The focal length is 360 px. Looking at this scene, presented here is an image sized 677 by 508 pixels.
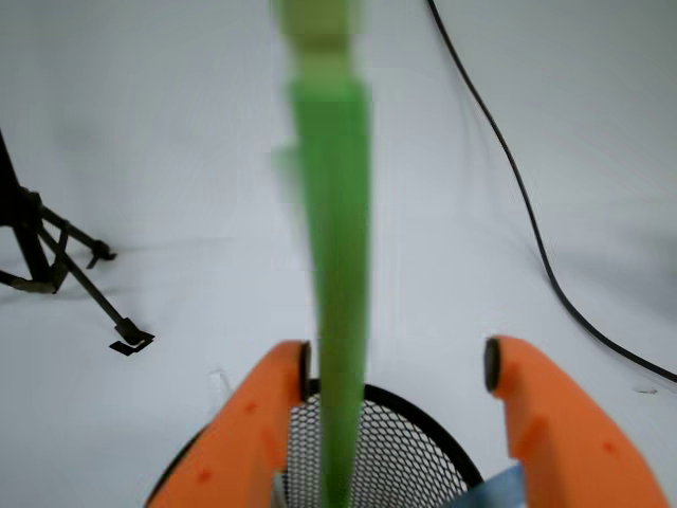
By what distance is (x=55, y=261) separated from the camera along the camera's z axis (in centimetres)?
30.4

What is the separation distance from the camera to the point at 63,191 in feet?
1.171

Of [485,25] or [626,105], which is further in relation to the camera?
[626,105]

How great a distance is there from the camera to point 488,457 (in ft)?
0.709

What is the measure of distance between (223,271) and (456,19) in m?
0.388

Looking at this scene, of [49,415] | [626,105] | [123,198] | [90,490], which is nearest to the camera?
[90,490]

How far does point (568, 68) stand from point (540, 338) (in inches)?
15.43

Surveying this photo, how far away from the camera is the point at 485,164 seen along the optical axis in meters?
0.506

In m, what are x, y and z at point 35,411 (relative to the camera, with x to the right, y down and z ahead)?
(-0.198, 0.095, 0.224)

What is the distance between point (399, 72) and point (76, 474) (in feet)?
1.485

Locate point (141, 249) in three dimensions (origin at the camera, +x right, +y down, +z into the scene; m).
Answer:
(-0.234, -0.012, 0.404)

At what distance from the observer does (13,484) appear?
0.598 feet

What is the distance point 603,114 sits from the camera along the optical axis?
0.535 meters

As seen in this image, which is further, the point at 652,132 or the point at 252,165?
the point at 652,132

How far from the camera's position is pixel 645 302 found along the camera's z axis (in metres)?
0.370

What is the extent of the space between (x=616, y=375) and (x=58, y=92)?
533 mm

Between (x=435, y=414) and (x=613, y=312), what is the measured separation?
0.235 metres

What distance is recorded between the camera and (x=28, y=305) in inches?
12.41

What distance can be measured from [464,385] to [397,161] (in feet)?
0.973

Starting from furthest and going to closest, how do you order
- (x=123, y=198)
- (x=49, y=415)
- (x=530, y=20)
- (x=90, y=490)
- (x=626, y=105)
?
(x=626, y=105) → (x=530, y=20) → (x=123, y=198) → (x=49, y=415) → (x=90, y=490)

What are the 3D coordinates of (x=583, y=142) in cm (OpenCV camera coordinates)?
(35.0, -17.8, 54.4)

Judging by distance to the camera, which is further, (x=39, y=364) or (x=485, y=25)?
(x=485, y=25)

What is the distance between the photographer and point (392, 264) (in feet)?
1.338
